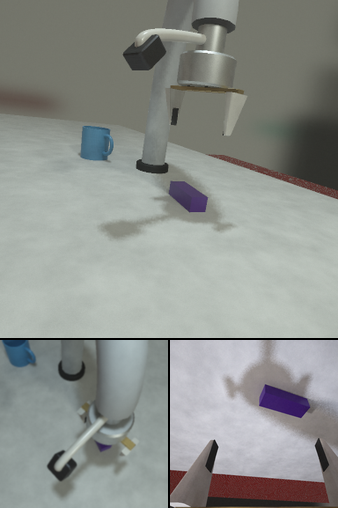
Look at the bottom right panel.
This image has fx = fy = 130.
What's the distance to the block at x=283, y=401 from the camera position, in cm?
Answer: 23.3 cm
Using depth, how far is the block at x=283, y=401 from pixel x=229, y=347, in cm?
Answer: 12.6 cm
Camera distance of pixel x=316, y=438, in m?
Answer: 0.355 m
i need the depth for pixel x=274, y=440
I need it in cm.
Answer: 37.3 cm
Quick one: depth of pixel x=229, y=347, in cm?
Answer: 19.7 cm
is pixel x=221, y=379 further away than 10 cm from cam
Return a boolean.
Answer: True
